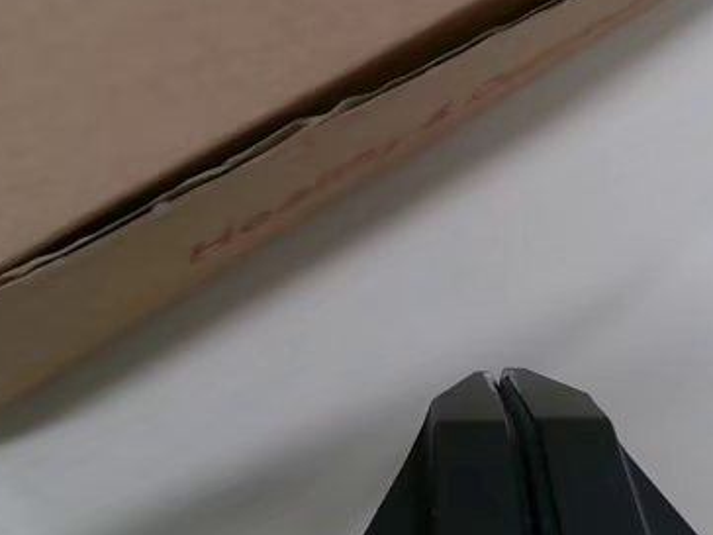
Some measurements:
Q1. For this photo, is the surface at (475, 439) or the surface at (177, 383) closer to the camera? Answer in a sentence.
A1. In the comparison between the surface at (475, 439) and the surface at (177, 383), the closer to the camera is the surface at (475, 439).

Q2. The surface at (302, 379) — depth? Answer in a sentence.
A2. In this image, the depth of the surface at (302, 379) is roughly 12.7 centimetres.

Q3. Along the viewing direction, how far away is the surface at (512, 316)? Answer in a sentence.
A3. From the viewpoint of this photo, the surface at (512, 316) is 13.7 centimetres away.

